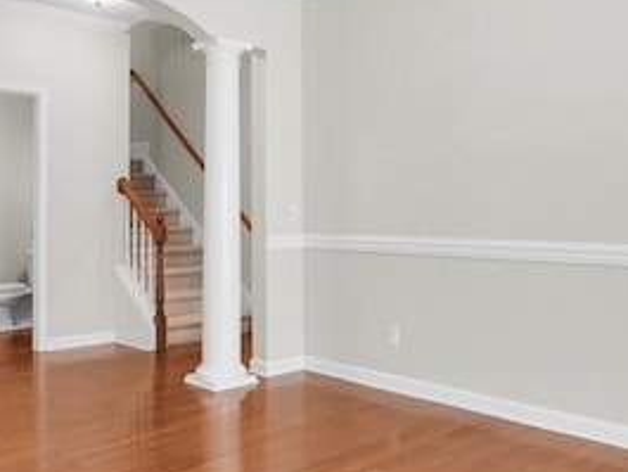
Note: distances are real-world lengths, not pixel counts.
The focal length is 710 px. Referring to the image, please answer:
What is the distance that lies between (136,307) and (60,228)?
0.91 m

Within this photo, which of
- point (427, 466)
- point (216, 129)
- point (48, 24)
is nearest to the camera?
point (427, 466)

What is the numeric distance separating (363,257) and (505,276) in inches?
43.3

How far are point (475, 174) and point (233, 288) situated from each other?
1.77 meters

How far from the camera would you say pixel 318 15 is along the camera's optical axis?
5033mm

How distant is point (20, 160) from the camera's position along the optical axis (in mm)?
7727

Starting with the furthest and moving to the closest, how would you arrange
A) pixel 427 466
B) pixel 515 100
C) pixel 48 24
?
pixel 48 24 > pixel 515 100 > pixel 427 466

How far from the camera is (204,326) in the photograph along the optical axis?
4841 millimetres

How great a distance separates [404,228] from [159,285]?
7.50ft

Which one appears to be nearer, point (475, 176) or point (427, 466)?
point (427, 466)

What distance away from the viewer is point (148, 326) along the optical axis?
598cm

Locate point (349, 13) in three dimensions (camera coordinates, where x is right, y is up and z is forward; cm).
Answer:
(24, 153, 482)

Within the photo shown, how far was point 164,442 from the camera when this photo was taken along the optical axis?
365 cm

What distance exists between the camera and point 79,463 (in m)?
3.36

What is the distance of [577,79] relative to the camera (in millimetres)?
3678

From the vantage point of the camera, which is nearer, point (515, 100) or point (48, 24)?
point (515, 100)

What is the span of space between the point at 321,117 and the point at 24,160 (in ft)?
13.8

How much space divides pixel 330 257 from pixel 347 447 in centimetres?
173

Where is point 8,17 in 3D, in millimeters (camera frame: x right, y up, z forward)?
(-2413, 1727, 5581)

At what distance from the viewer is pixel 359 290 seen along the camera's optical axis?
16.0 feet

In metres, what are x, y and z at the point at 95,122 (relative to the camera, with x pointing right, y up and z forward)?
(-1.90, 1.00, 6.17)

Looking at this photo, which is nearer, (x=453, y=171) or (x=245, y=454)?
(x=245, y=454)

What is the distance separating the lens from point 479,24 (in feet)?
13.4
